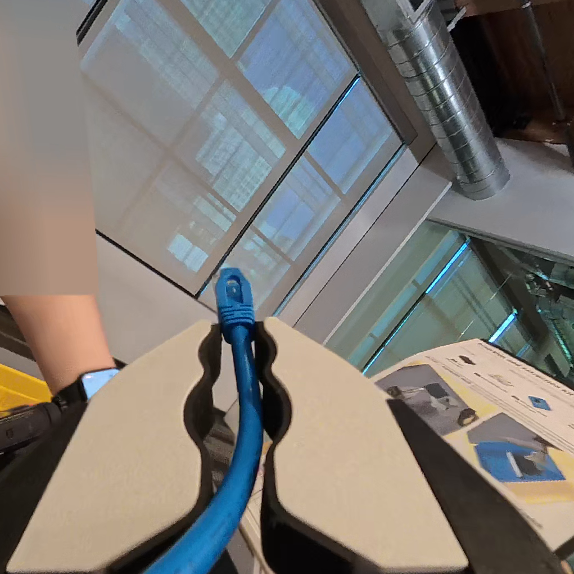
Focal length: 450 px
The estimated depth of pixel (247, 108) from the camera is 3.3 m.
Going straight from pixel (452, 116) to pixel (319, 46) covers 1.0 m.
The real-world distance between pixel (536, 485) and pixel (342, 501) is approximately 0.5 m.
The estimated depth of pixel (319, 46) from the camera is 3.4 m.
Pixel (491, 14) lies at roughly 3.3 m from the camera.
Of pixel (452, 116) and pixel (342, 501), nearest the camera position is pixel (342, 501).
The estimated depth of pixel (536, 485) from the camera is 0.4 m.
